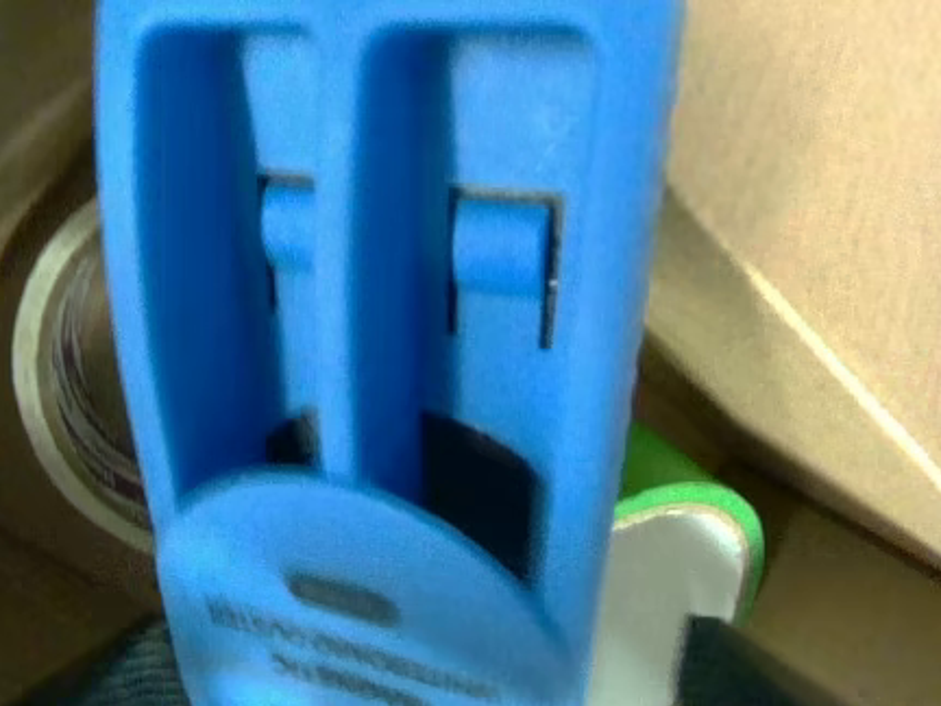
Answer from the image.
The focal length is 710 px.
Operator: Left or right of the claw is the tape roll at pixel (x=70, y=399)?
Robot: left
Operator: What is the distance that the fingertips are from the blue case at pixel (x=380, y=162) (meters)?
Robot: 0.065 m
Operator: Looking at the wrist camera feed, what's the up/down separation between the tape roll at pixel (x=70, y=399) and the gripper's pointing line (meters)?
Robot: 0.005 m up
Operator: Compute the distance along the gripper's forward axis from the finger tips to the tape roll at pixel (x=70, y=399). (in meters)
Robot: 0.067 m
